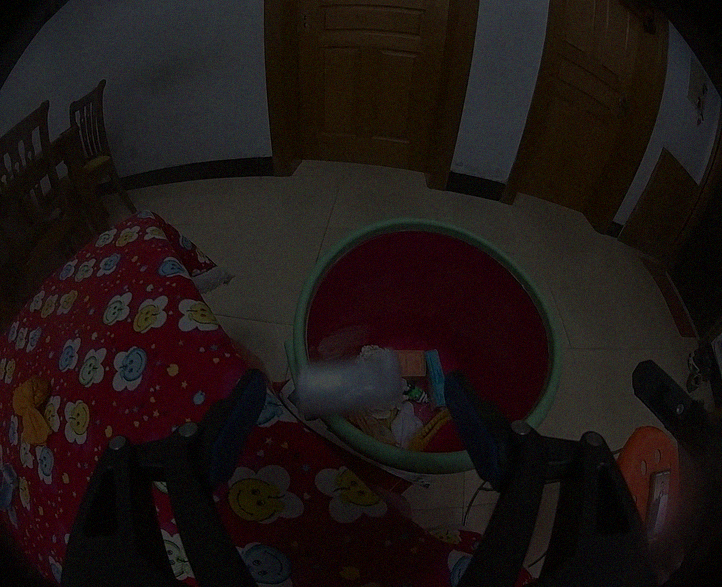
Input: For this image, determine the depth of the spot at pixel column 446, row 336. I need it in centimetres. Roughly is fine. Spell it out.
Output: Forty-one centimetres
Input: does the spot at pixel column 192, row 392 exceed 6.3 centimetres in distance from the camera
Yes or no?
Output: Yes
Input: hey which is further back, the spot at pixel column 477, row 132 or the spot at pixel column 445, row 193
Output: The spot at pixel column 445, row 193
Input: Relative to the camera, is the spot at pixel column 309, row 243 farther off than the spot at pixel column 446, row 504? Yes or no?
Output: Yes
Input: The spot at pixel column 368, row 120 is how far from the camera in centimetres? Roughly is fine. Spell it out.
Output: One hundred thirty-seven centimetres
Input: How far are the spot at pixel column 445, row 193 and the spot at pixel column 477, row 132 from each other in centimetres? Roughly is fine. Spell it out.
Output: Forty-one centimetres
